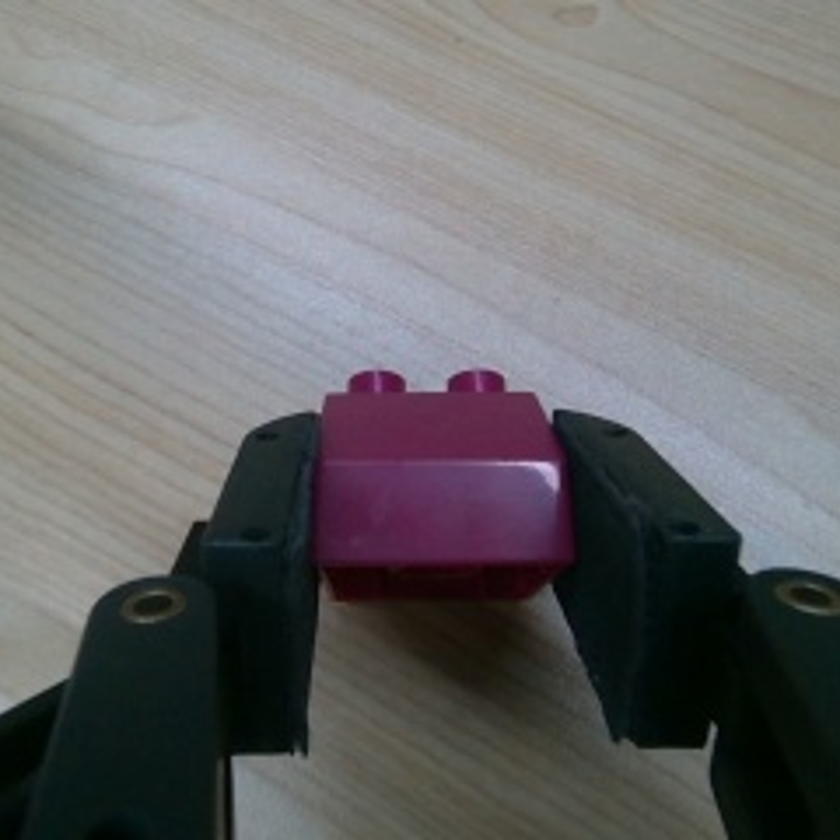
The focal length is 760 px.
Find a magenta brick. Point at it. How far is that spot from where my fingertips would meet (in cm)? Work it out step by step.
Where the fingertips would meet: at (429, 464), depth ≈ 11.2 cm
Magenta brick: at (435, 495), depth ≈ 8.4 cm
Ahead = object depth - fingertip depth = 8.4 - 11.2 = -2.8 cm
Right of the fingertips ≈ -0.2 cm
Down from the fingertips ≈ 0.2 cm
Straight-line distance = sqrt(ahead^2 + right^2 + down^2) = sqrt((-2.8)^2 + (-0.2)^2 + 0.2^2) = 2.8 cm
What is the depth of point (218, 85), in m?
0.160
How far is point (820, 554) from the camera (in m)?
0.118
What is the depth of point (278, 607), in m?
0.070
